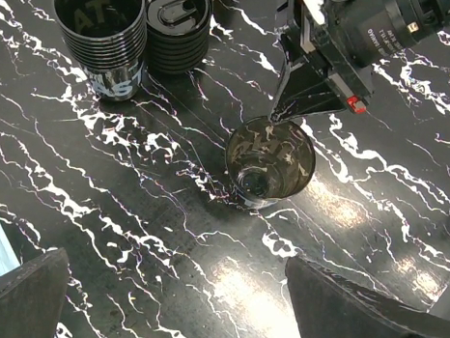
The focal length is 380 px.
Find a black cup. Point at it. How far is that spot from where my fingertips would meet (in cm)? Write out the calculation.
Where the fingertips would meet: at (179, 263), depth ≈ 14.9 cm
Black cup: at (99, 13), depth ≈ 41.6 cm
Forward = object depth - fingertip depth = 41.6 - 14.9 = 26.7 cm
Right of the fingertips ≈ -9.2 cm
Down from the fingertips ≈ -24.3 cm
Total distance = √(forward² + right² + down²) = √(26.7² + (-9.2)² + (-24.3)²) = 37.3 cm
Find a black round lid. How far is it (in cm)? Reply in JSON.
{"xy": [179, 3], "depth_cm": 44.4}
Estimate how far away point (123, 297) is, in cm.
43.4
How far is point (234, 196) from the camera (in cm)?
46.7
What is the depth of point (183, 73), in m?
0.506
